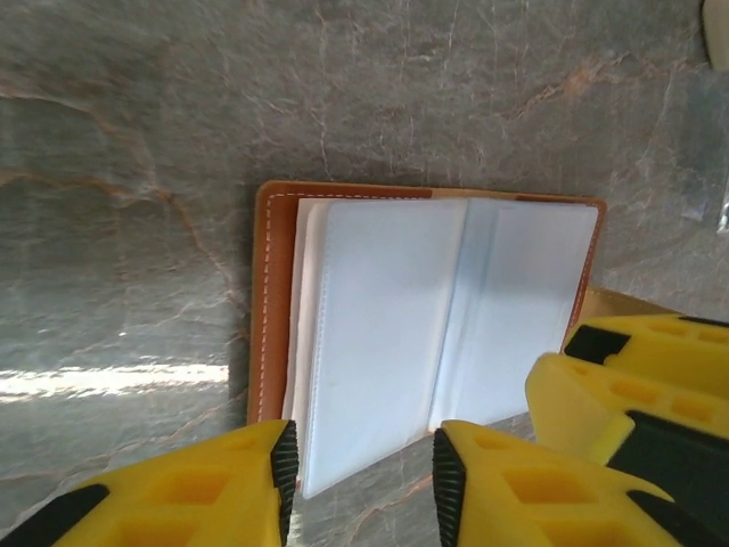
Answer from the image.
Say the depth of the spot at (43,78). -> 9.4 cm.
What distance separates the spot at (631,237) from the camera? -> 22.2 cm.
Looking at this photo, is the spot at (409,472) or the spot at (117,199) farther from where the picture was taken? -> The spot at (409,472).
For this photo, is the spot at (40,212) or the spot at (596,114) closer to the camera? -> The spot at (40,212).
Estimate, in the real 3D scene, the distance from the spot at (40,212) to the spot at (43,78). -> 2.9 cm.
what is distance between the spot at (631,237) and the spot at (596,114) -> 7.5 cm.
Estimate depth: the spot at (346,68). -> 12.4 cm.
If you measured straight from the spot at (117,199) to the spot at (409,472) with a ruler, what would you get? -> 16.1 cm.
